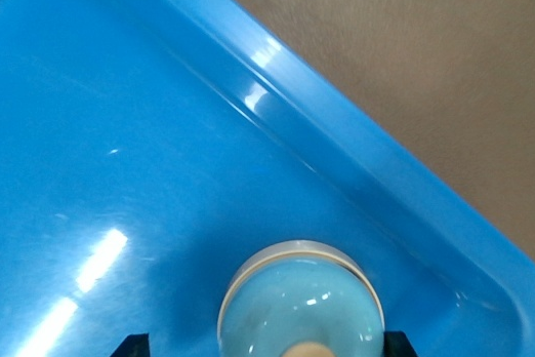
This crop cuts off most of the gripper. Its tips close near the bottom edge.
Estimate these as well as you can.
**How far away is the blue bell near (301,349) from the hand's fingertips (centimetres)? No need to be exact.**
4 cm

